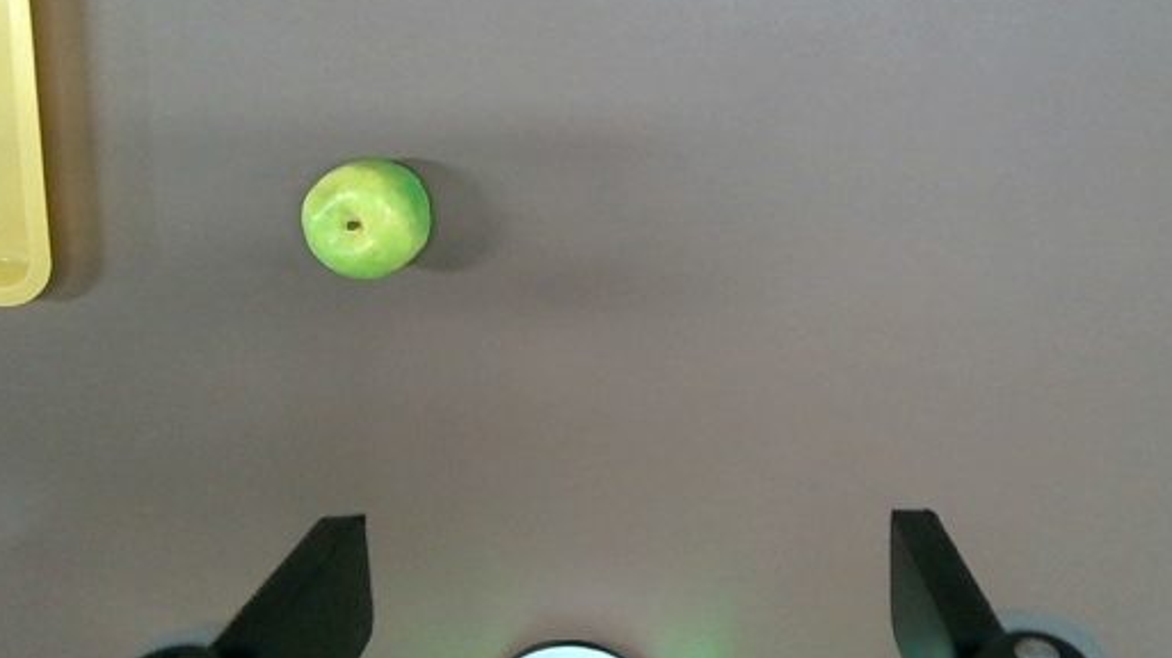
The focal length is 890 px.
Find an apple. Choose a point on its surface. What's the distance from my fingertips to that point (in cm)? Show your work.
Where the fingertips would meet: pixel (630, 528), depth: about 16.4 cm
Apple: pixel (366, 213), depth: about 57.3 cm
Forward = object depth - fingertip depth = 57.3 - 16.4 = 40.9 cm
Right of the fingertips: about -19.8 cm
Down from the fingertips: about -5.5 cm
Distance = sqrt(forward^2 + right^2 + down^2) = sqrt(40.9^2 + (-19.8)^2 + (-5.5)^2) = 45.8 cm
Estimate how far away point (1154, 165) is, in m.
0.638
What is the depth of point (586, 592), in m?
0.718
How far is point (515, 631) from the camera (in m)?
0.726
